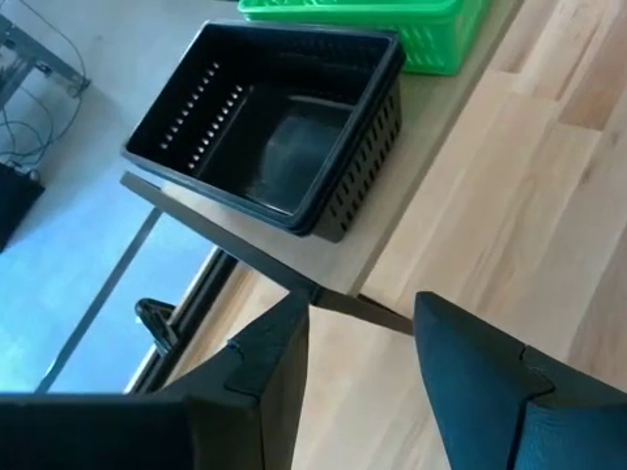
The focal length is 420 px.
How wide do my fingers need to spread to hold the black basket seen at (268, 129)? 4.5 in
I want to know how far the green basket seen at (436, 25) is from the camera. Approximately 8.8 in.
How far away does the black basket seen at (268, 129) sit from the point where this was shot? The black basket seen at (268, 129) sits about 12.0 in away.
